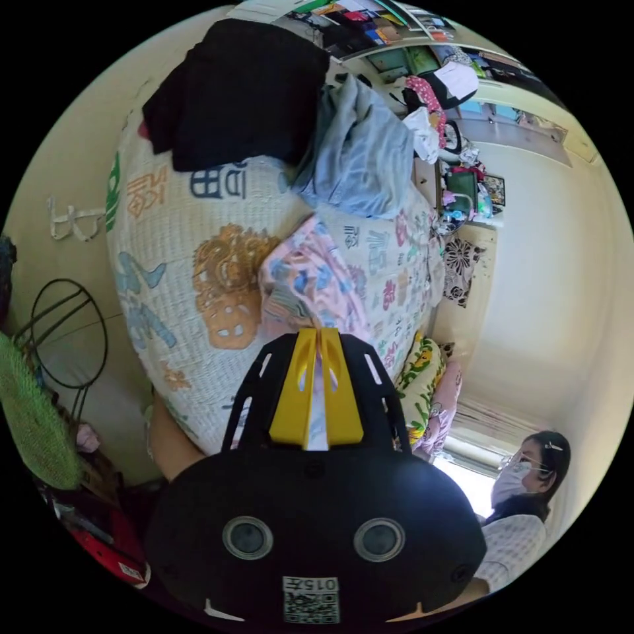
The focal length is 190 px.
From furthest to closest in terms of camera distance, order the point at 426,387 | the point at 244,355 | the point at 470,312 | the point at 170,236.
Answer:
the point at 470,312, the point at 426,387, the point at 244,355, the point at 170,236

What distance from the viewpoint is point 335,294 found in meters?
0.360

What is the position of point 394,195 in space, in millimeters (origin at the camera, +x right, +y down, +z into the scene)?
(143, -243, 285)

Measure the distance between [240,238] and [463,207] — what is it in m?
1.625

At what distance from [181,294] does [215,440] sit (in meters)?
0.242

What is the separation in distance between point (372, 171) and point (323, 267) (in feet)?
0.591

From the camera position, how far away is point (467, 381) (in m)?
1.564

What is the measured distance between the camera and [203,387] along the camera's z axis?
0.212m

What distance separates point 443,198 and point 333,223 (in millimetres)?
1376

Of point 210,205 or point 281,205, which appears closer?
point 210,205

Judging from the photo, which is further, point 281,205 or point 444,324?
point 444,324

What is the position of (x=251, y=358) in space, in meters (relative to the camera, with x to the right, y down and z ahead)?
(-0.103, 0.054, 0.267)

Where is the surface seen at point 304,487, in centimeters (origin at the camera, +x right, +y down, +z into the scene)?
(-0.4, 4.7, 4.1)

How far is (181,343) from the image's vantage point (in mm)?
184

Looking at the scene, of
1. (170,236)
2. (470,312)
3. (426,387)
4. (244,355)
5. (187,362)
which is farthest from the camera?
(470,312)

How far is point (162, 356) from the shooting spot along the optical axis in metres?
0.176

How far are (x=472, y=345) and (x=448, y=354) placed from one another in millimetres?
310

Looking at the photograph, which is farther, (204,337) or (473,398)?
(473,398)

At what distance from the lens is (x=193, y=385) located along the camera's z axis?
0.204m

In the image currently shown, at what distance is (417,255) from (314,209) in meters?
0.731

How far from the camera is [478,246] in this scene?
1.155 meters

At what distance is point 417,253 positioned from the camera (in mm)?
774

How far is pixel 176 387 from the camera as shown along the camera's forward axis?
0.193 metres
